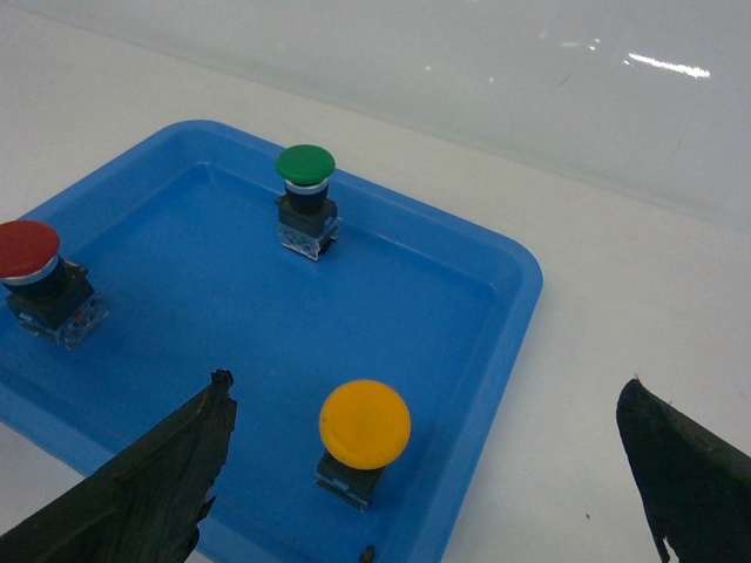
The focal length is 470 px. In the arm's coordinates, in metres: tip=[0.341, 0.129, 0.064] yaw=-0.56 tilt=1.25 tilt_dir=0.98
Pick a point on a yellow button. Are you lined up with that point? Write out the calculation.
Yellow button: at (366, 425)
Spot straight below the gripper: below the image
Gap right in the image ≈ -0.010 m
Gap up in the image ≈ 0.037 m
Image right, in the arm's axes = (cos(yaw), sin(yaw)) = (cos(-0.56), sin(-0.56)) = (0.847, -0.531)
Image up, in the arm's axes = (-sin(yaw), cos(yaw)) = (0.531, 0.847)
Move = gap right × image right + gap up × image up = -0.010 × (0.847, -0.531) + 0.037 × (0.531, 0.847) = (0.011, 0.037) m
New position = tip + move = (0.341, 0.129) + (0.011, 0.037) = (0.352, 0.166) m
Length of the move = √(0.011² + 0.037²) = 0.039 m
Lined up (within 0.02 m)? 0.039 ≥ 0.02, so no
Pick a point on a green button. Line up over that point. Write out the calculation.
Green button: at (303, 164)
Spot straight below the gripper: below the image
Gap right in the image ≈ -0.058 m
Gap up in the image ≈ 0.205 m
Image right, in the arm's axes = (cos(yaw), sin(yaw)) = (cos(-0.56), sin(-0.56)) = (0.847, -0.531)
Image up, in the arm's axes = (-sin(yaw), cos(yaw)) = (0.531, 0.847)
Move = gap right × image right + gap up × image up = -0.058 × (0.847, -0.531) + 0.205 × (0.531, 0.847) = (0.060, 0.204) m
New position = tip + move = (0.341, 0.129) + (0.060, 0.204) = (0.401, 0.333) m
Length of the move = √(0.060² + 0.204²) = 0.213 m
Lined up already (within 0.02 m)? 0.213 ≥ 0.02, so no
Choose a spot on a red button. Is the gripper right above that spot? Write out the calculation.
Red button: at (29, 243)
Spot straight below the gripper: below the image
Gap right in the image ≈ -0.186 m
Gap up in the image ≈ 0.123 m
Image right, in the arm's axes = (cos(yaw), sin(yaw)) = (cos(-0.56), sin(-0.56)) = (0.847, -0.531)
Image up, in the arm's axes = (-sin(yaw), cos(yaw)) = (0.531, 0.847)
Move = gap right × image right + gap up × image up = -0.186 × (0.847, -0.531) + 0.123 × (0.531, 0.847) = (-0.092, 0.203) m
New position = tip + move = (0.341, 0.129) + (-0.092, 0.203) = (0.249, 0.332) m
Length of the move = √((-0.092)² + 0.203²) = 0.223 m
Lined up (within 0.02 m)? 0.223 ≥ 0.02, so no
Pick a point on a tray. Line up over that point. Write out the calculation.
Tray: at (418, 302)
Spot straight below the gripper: below the image
Gap right in the image ≈ 0.024 m
Gap up in the image ≈ 0.164 m
Image right, in the arm's axes = (cos(yaw), sin(yaw)) = (cos(-0.56), sin(-0.56)) = (0.847, -0.531)
Image up, in the arm's axes = (-sin(yaw), cos(yaw)) = (0.531, 0.847)
Move = gap right × image right + gap up × image up = 0.024 × (0.847, -0.531) + 0.164 × (0.531, 0.847) = (0.107, 0.126) m
New position = tip + move = (0.341, 0.129) + (0.107, 0.126) = (0.448, 0.255) m
Length of the move = √(0.107² + 0.126²) = 0.165 m
Lined up already (within 0.02 m)? 0.165 ≥ 0.02, so no
